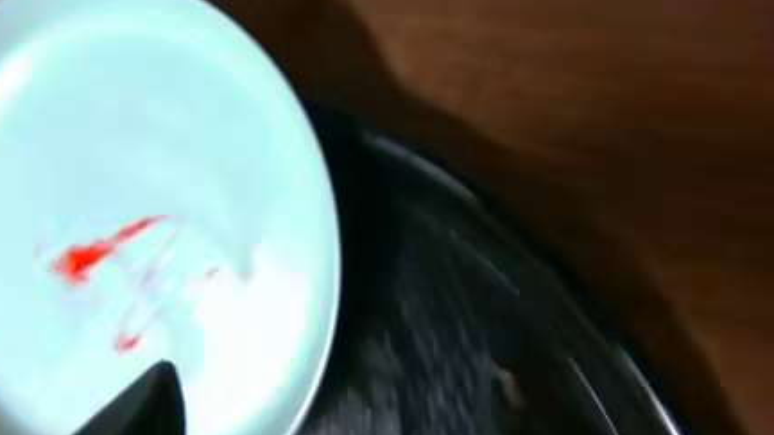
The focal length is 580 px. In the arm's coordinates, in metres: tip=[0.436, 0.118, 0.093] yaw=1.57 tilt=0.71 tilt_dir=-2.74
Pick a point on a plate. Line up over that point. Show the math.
Plate: at (101, 228)
Going straight down, the gripper lands at: (411, 362)
Error right in the picture ≈ -0.111 m
Error up in the picture ≈ 0.046 m
Picture right, in the arm's axes = (cos(yaw), sin(yaw)) = (cos(1.57), sin(1.57)) = (0.001, 1.000)
Picture up, in the arm's axes = (-sin(yaw), cos(yaw)) = (-1.000, 0.001)
Move = error right · picture right + error up · picture up = -0.111 · (0.001, 1.000) + 0.046 · (-1.000, 0.001) = (-0.046, -0.111) m
Goal = tip + move = (0.436, 0.118) + (-0.046, -0.111) = (0.390, 0.007) m
Length of the move = √((-0.046)² + (-0.111)²) = 0.120 m
Lined up before moving (within 0.02 m)? 0.120 ≥ 0.02, so no
